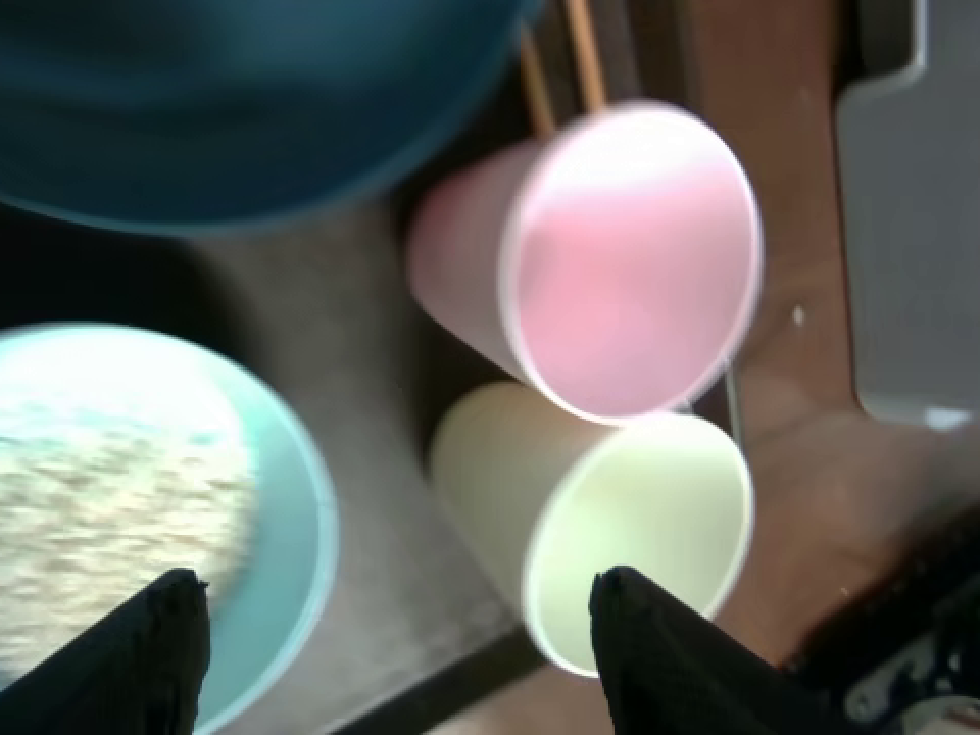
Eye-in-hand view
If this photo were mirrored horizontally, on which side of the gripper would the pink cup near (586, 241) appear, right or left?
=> left
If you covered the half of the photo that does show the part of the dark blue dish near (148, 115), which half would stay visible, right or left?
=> right
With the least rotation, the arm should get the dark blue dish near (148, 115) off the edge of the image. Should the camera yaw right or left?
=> right
